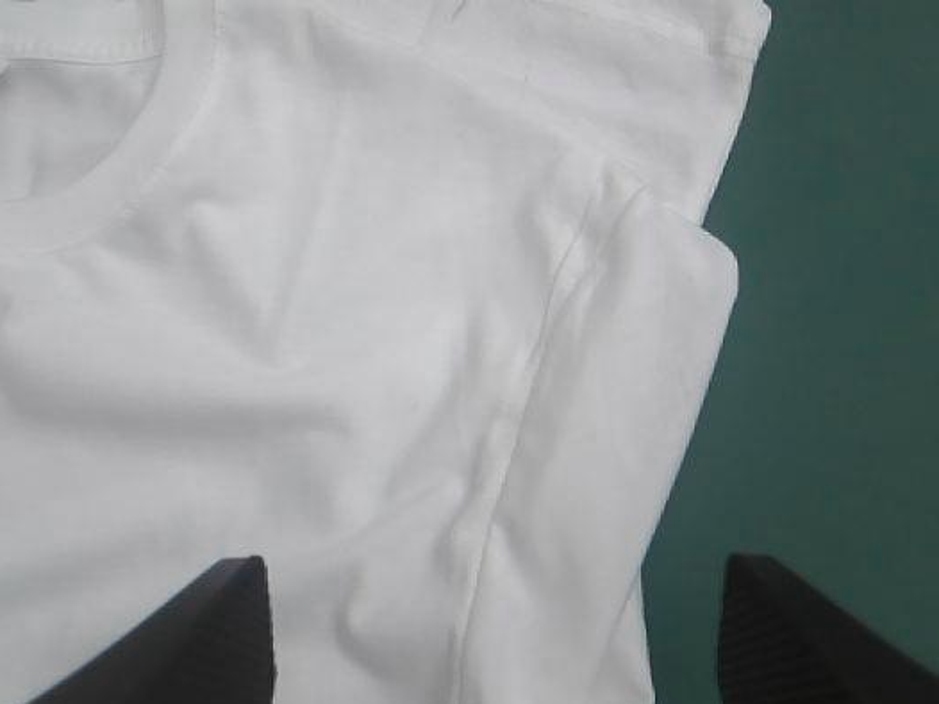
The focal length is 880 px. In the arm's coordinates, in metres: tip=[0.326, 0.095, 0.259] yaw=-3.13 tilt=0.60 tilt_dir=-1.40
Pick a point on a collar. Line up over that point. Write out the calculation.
Collar: at (127, 177)
Spot straight below the gripper: (534, 607)
Gap right in the image ≈ -0.151 m
Gap up in the image ≈ 0.152 m
Image right, in the arm's axes = (cos(yaw), sin(yaw)) = (cos(-3.13), sin(-3.13)) = (-1.000, -0.012)
Image up, in the arm's axes = (-sin(yaw), cos(yaw)) = (0.012, -1.000)
Move = gap right × image right + gap up × image up = -0.151 × (-1.000, -0.012) + 0.152 × (0.012, -1.000) = (0.153, -0.150) m
New position = tip + move = (0.326, 0.095) + (0.153, -0.150) = (0.479, -0.055) m
Distance to move = √(0.153² + (-0.150)²) = 0.214 m
Already lined up (within 0.02 m)? 0.214 ≥ 0.02, so no
